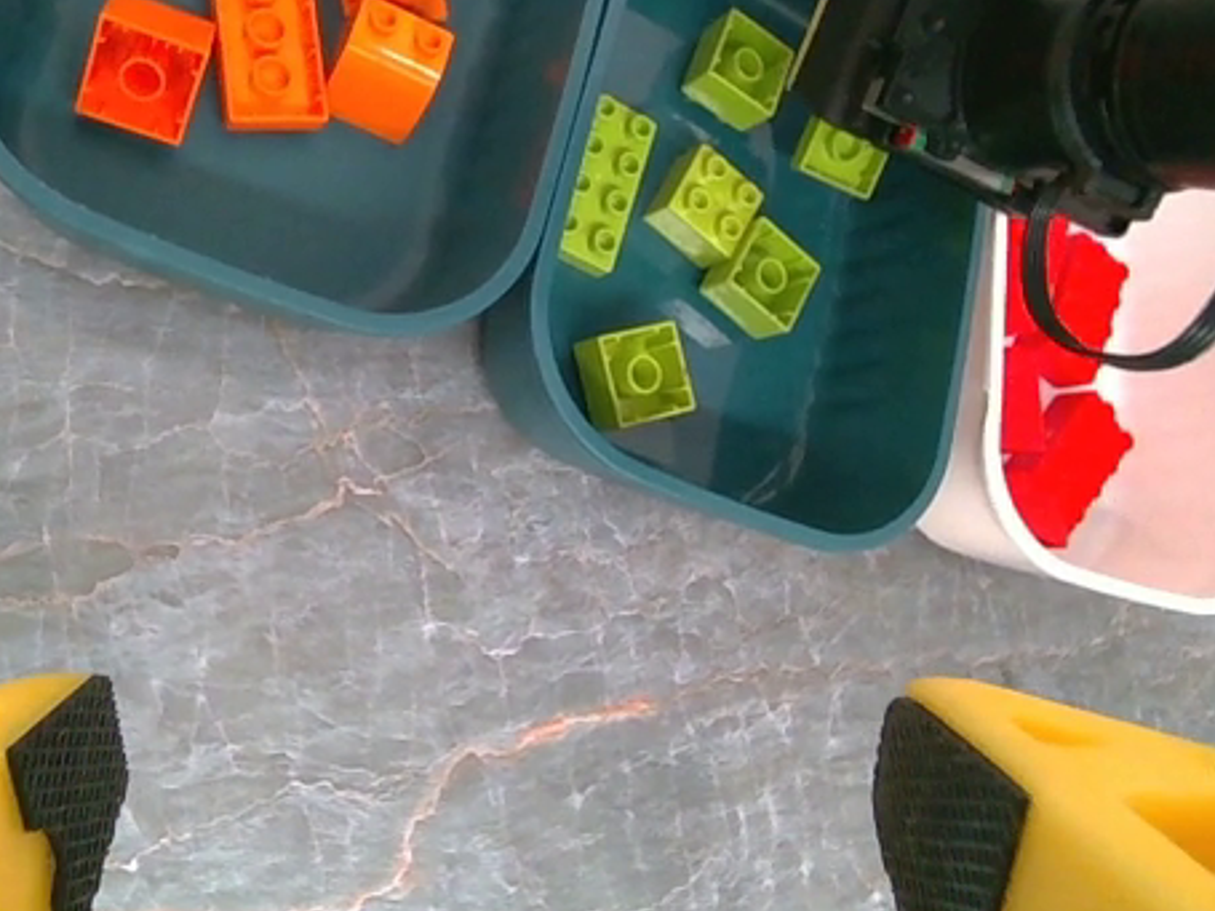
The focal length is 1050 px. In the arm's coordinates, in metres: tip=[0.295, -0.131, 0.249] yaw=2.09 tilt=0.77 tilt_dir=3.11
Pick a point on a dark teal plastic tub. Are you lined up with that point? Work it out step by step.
Dark teal plastic tub: pixel (335, 228)
Going straight down, the gripper lands at: (138, 601)
Error right in the picture: about 0.055 m
Error up in the picture: about 0.117 m
Picture right, in the arm's axes = (cos(yaw), sin(yaw)) = (cos(2.09), sin(2.09)) = (-0.496, 0.868)
Picture up, in the arm's axes = (-sin(yaw), cos(yaw)) = (-0.868, -0.496)
Move = error right * picture right + error up * picture up = 0.055 * (-0.496, 0.868) + 0.117 * (-0.868, -0.496) = (-0.129, -0.010) m
Goal = tip + move = (0.295, -0.131) + (-0.129, -0.010) = (0.166, -0.141) m
Length of the move = sqrt((-0.129)^2 + (-0.010)^2) = 0.129 m
Lined up (within 0.02 m)? 0.129 >= 0.02, so no
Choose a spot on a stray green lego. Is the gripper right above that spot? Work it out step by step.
Stray green lego: pixel (620, 142)
Going straight down, the gripper lands at: (138, 601)
Error right in the picture: about 0.160 m
Error up in the picture: about 0.159 m
Picture right, in the arm's axes = (cos(yaw), sin(yaw)) = (cos(2.09), sin(2.09)) = (-0.496, 0.868)
Picture up, in the arm's axes = (-sin(yaw), cos(yaw)) = (-0.868, -0.496)
Move = error right * picture right + error up * picture up = 0.160 * (-0.496, 0.868) + 0.159 * (-0.868, -0.496) = (-0.217, 0.060) m
Goal = tip + move = (0.295, -0.131) + (-0.217, 0.060) = (0.078, -0.071) m
Length of the move = sqrt((-0.217)^2 + 0.060^2) = 0.225 m
Lined up (within 0.02 m)? 0.225 >= 0.02, so no
